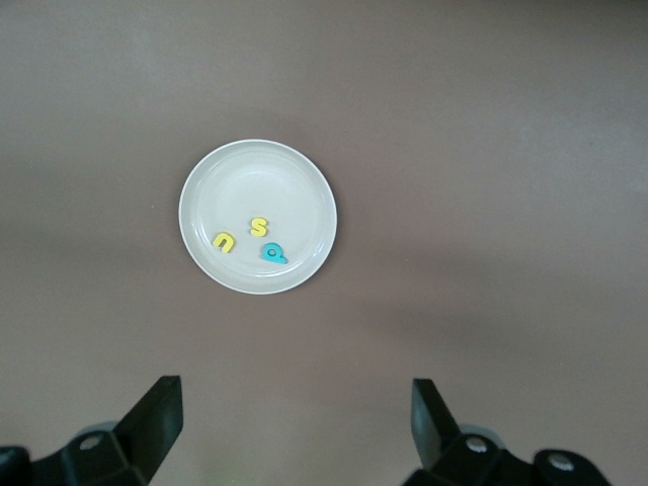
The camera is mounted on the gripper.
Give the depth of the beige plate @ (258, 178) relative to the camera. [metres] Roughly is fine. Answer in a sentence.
From the viewpoint of this photo, the beige plate @ (258, 178) is 0.50m away.
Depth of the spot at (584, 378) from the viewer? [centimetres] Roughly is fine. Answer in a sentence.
Along the camera's viewing axis, the spot at (584, 378) is 58cm out.
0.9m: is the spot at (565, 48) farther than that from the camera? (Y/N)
N
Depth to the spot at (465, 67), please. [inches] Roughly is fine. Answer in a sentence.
The camera is separated from the spot at (465, 67) by 19in.
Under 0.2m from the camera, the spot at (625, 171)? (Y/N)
N
